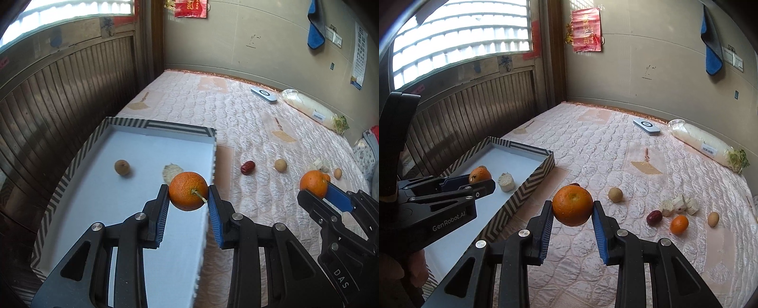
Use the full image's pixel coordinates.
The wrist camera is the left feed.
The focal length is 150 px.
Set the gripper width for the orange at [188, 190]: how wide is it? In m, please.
~0.030 meters
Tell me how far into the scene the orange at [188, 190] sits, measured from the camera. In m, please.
~0.104 meters
